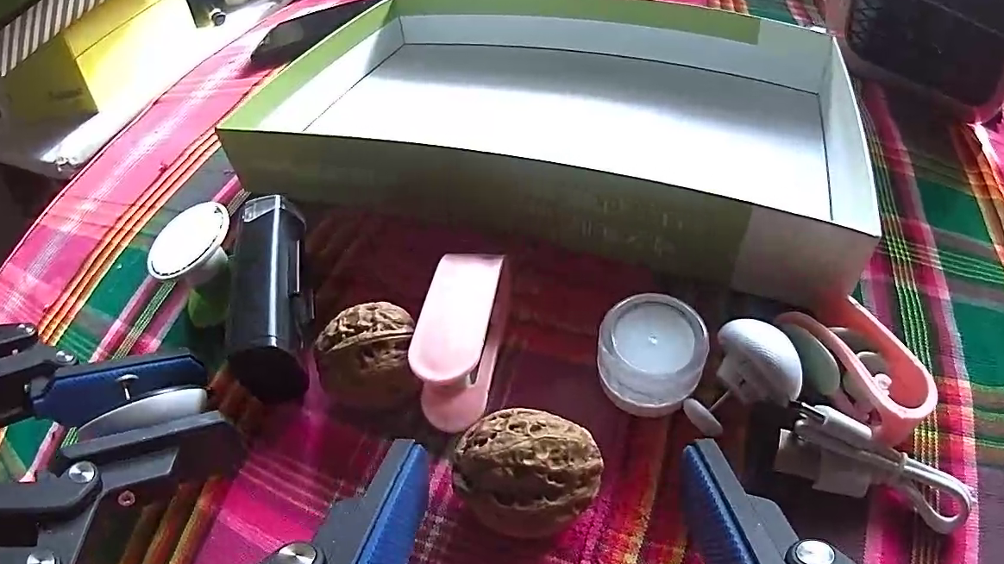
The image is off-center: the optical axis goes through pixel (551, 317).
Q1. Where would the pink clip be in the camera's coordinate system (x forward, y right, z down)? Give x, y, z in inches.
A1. [4.9, -0.8, 0.2]

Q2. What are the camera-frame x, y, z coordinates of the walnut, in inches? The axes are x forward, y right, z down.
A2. [4.0, -0.2, 1.2]

